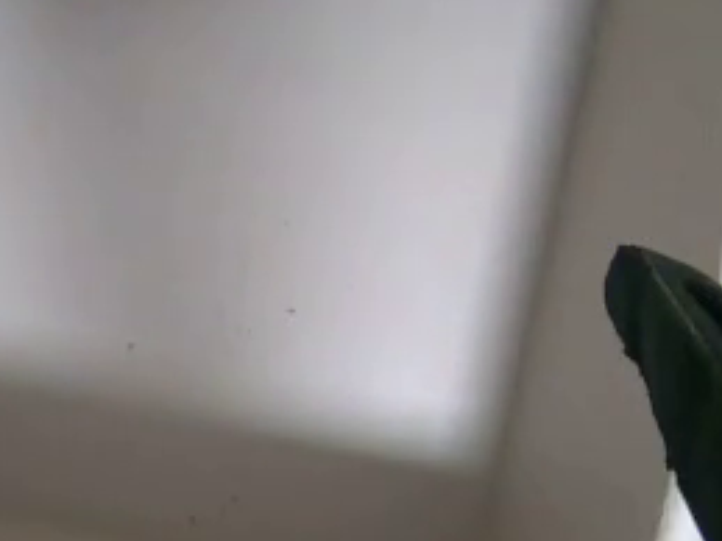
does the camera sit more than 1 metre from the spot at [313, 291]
No.
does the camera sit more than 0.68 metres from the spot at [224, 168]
No.
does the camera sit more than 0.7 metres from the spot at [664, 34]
No.
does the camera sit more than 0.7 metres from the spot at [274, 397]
No.
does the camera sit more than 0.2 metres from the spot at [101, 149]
Yes.
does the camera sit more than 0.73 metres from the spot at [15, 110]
No.
